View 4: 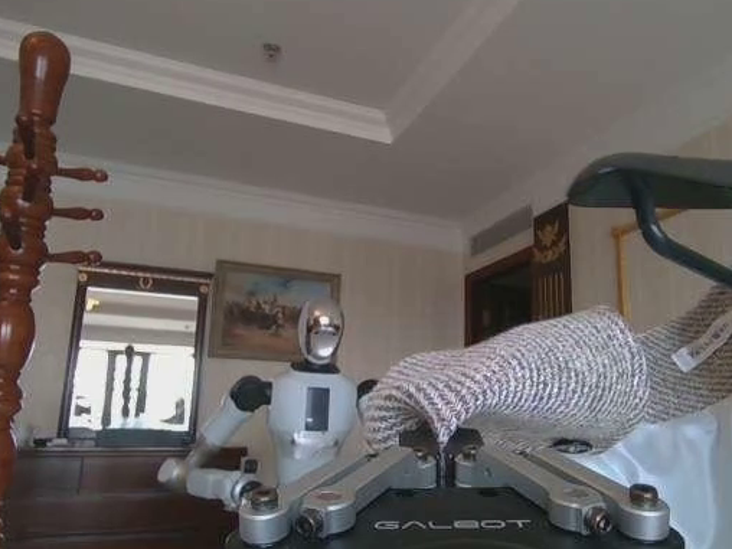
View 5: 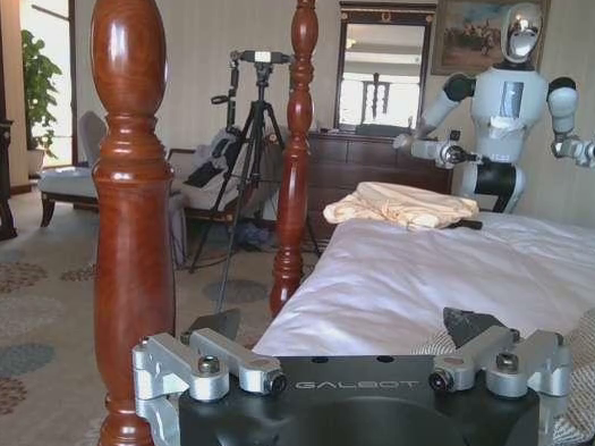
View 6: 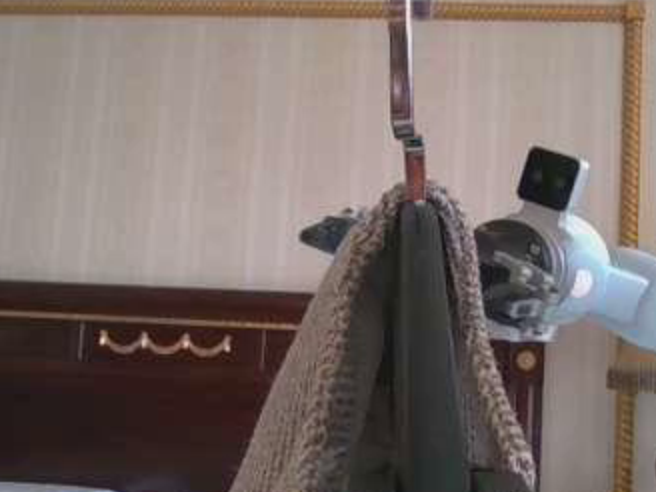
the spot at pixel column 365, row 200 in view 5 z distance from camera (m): 1.52
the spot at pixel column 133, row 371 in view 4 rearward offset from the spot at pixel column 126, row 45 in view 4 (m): 0.66
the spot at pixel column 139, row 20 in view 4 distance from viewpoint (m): 2.48
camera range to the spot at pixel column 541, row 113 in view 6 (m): 2.05
